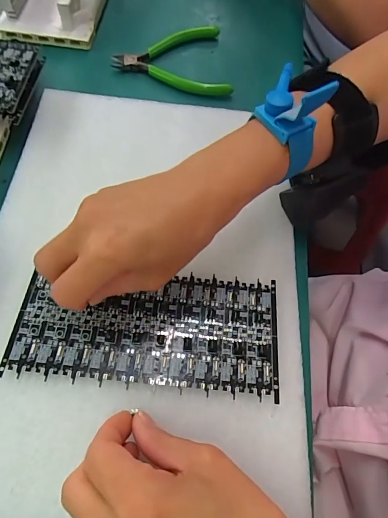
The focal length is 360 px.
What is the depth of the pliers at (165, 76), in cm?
35.2
